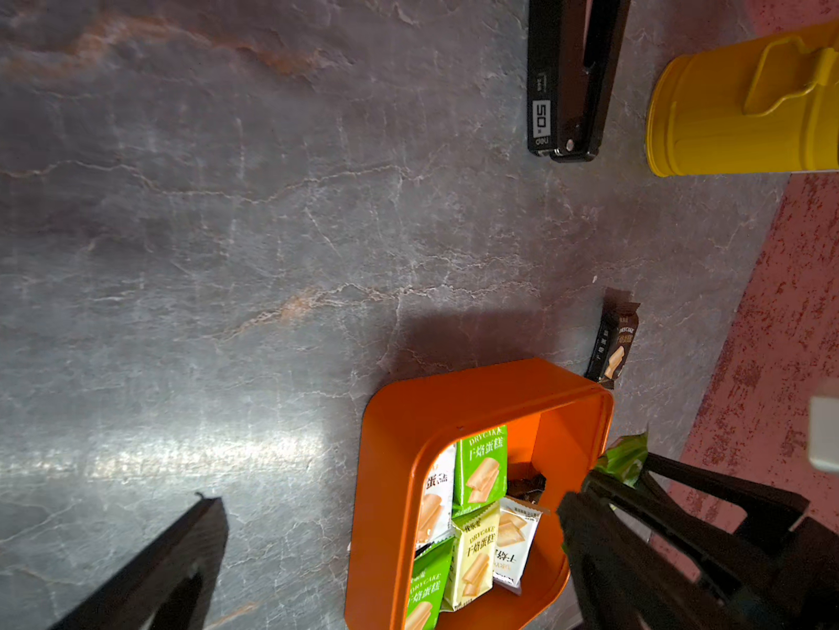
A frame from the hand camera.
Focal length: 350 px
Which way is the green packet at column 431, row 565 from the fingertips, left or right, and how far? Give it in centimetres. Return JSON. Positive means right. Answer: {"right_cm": 2.5}
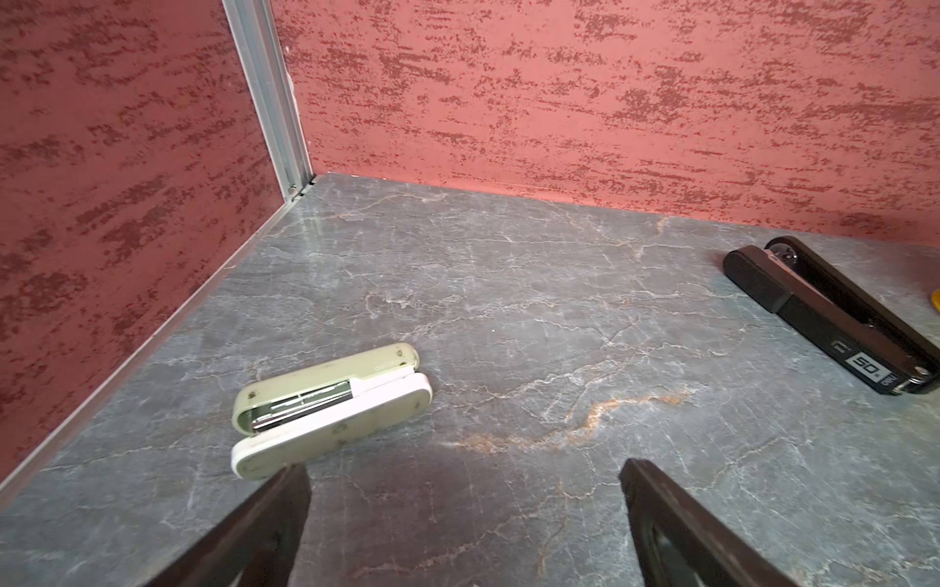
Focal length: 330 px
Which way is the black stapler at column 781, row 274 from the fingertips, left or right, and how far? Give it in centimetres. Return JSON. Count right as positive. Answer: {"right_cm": 28.1}
